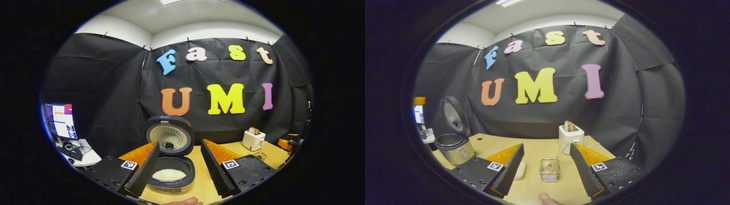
the toaster @ <571, 136> to the holder @ <549, 170> straight line: 25 cm.
point <617, 65> to point <613, 138> straight line: 70 cm.
point <495, 132> to point <560, 58> straight line: 101 cm.
point <614, 84> to point <583, 62> straight line: 31 cm.
